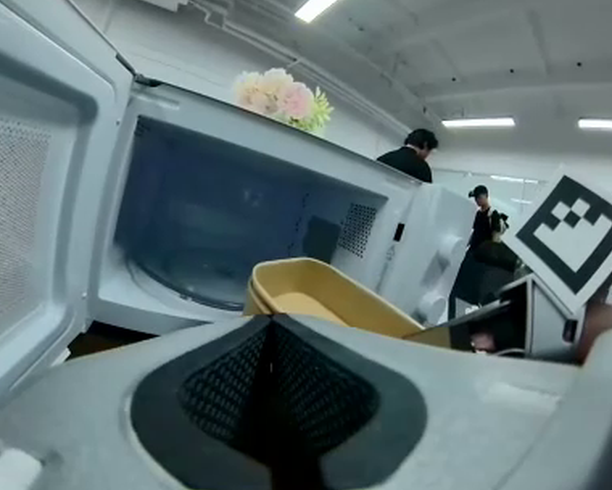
Question: Between the open microwave at x=216, y=220 and the yellow container at x=319, y=294, what's the distance?
A: 29.2 cm B: 16.6 cm
Answer: A

Question: Camera distance of the yellow container at x=319, y=294?
A: 16.8 cm B: 11.4 cm C: 36.1 cm D: 24.6 cm
Answer: D

Question: What's nearer the camera in this picture, the open microwave at x=216, y=220 or the point at x=345, y=20?
A: the open microwave at x=216, y=220 B: the point at x=345, y=20
Answer: A

Question: What depth does the camera see the point at x=194, y=334 at?
A: 14.8 cm B: 9.0 cm C: 39.8 cm D: 24.3 cm
Answer: B

